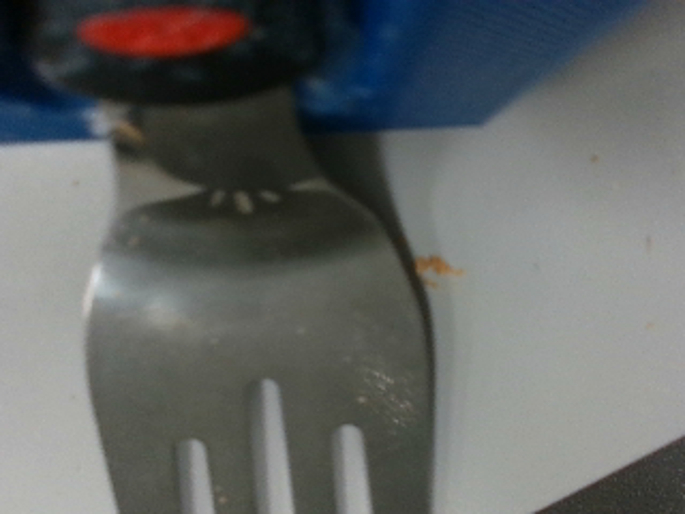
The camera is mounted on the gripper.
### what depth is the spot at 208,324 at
~7.8 cm

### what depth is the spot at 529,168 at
~7.8 cm

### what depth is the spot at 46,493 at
~9.2 cm

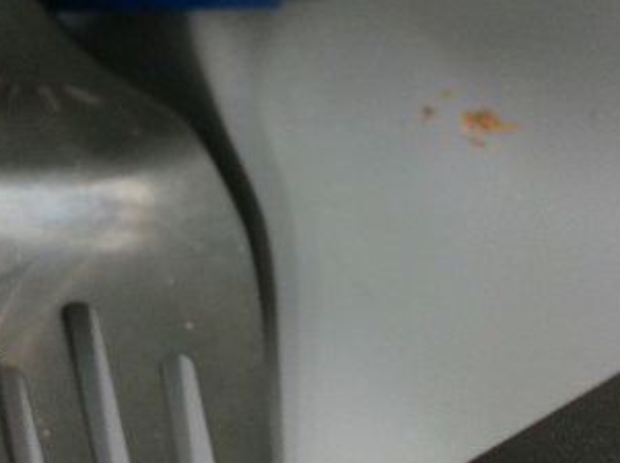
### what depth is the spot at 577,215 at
~7.8 cm

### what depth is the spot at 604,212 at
~7.8 cm

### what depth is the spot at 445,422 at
~8.8 cm

